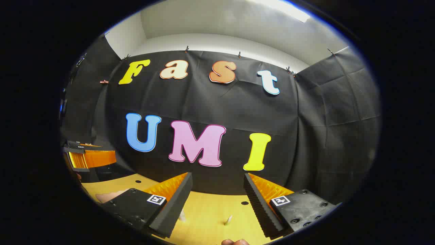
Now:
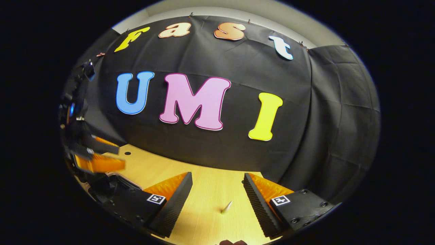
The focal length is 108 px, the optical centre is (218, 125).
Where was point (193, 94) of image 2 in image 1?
[196, 139]
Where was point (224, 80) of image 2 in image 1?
[220, 127]
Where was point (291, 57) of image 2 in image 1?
[277, 91]
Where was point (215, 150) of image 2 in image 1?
[217, 181]
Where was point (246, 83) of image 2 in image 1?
[239, 127]
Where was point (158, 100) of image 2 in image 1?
[166, 142]
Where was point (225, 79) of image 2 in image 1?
[221, 126]
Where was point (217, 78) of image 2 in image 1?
[214, 125]
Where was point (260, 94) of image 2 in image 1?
[251, 135]
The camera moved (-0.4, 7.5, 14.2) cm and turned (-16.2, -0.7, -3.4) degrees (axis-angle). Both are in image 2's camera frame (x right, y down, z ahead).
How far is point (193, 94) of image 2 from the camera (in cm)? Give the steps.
Same point in image 1: (196, 139)
Lens distortion: too large to triangulate
Depth ≈ 51.2 cm
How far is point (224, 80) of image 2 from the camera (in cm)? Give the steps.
Same point in image 1: (220, 127)
Lens distortion: too large to triangulate
Depth ≈ 50.2 cm
